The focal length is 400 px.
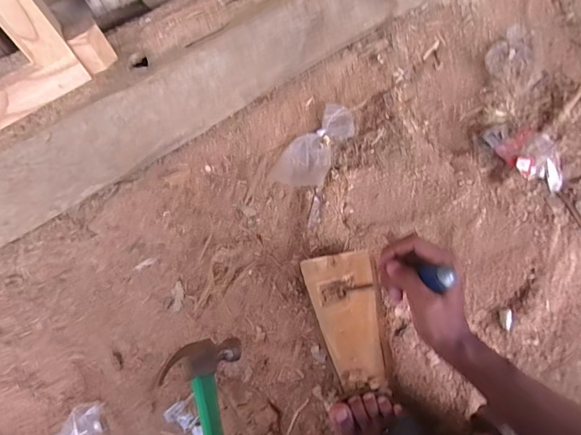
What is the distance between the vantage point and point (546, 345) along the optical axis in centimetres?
55.4

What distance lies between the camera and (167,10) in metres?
0.642

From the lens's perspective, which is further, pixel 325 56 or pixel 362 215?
pixel 325 56

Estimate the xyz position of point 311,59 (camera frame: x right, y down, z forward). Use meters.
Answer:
(0.038, -0.285, 0.719)

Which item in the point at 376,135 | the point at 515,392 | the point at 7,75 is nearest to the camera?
the point at 515,392

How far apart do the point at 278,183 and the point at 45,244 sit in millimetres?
403

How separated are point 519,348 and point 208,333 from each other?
0.449 m

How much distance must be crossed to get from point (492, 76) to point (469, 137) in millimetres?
125

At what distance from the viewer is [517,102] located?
686 millimetres

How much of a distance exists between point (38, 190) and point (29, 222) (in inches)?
2.59

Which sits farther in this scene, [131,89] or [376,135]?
[376,135]

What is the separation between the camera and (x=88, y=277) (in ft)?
2.132

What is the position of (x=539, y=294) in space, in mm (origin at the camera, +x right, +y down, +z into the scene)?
(356, 110, 572)

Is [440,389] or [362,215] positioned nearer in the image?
[440,389]

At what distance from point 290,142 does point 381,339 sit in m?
0.358

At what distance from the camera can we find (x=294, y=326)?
599mm

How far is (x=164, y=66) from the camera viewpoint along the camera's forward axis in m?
0.589

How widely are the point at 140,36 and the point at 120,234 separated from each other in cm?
31.7

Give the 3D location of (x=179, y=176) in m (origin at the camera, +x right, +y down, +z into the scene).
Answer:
(-0.192, -0.071, 0.693)

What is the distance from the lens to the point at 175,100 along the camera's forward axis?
0.628m

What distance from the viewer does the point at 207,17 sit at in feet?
2.044

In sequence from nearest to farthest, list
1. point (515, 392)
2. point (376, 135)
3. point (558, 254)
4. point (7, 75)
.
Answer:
point (515, 392)
point (7, 75)
point (558, 254)
point (376, 135)

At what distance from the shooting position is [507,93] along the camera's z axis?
0.689m
